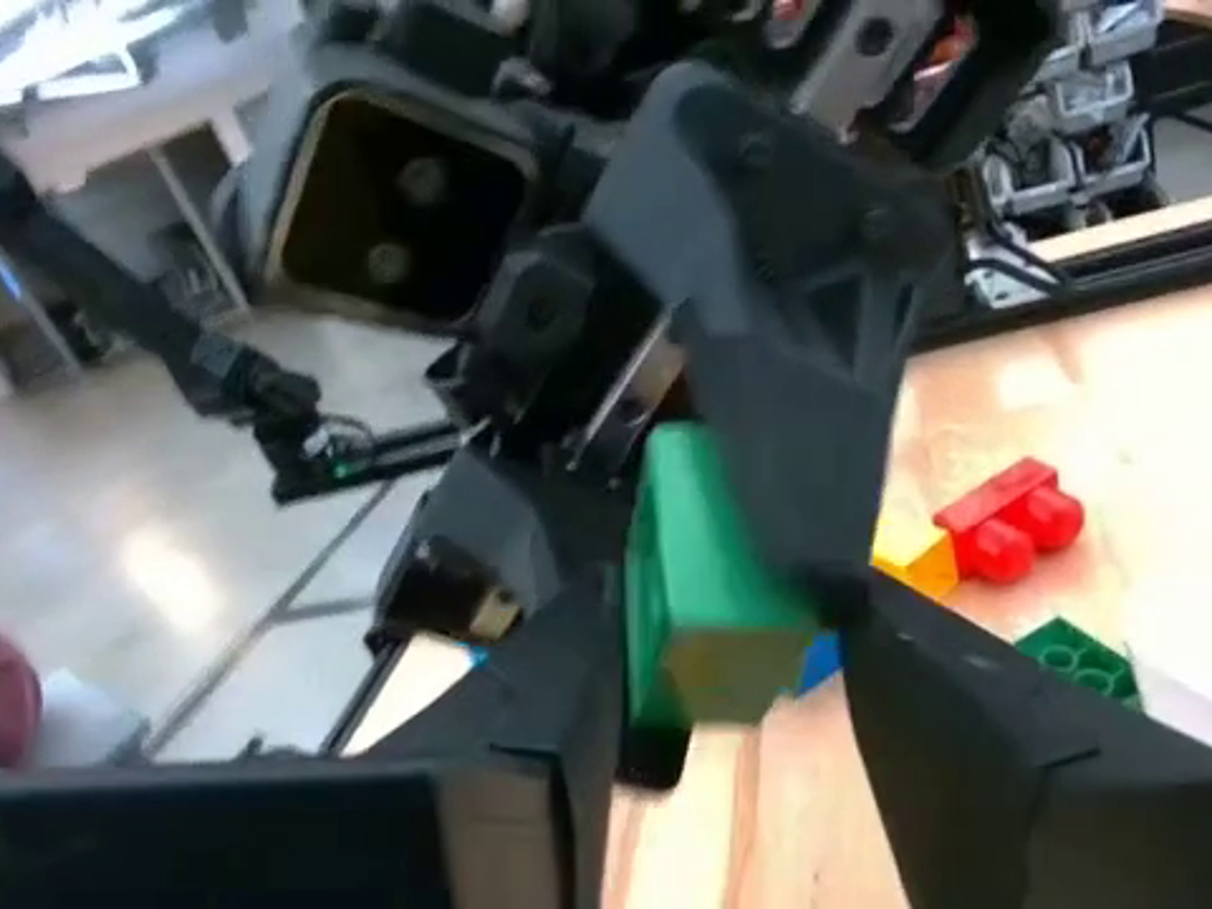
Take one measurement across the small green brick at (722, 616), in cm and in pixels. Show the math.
Physical span ≈ 3.1 cm
Opposite edges: (722, 475), (722, 720)
Apparent span = 720 − 475 = 245 px
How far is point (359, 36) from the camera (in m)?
0.15
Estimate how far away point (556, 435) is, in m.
0.17
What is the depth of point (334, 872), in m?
0.04
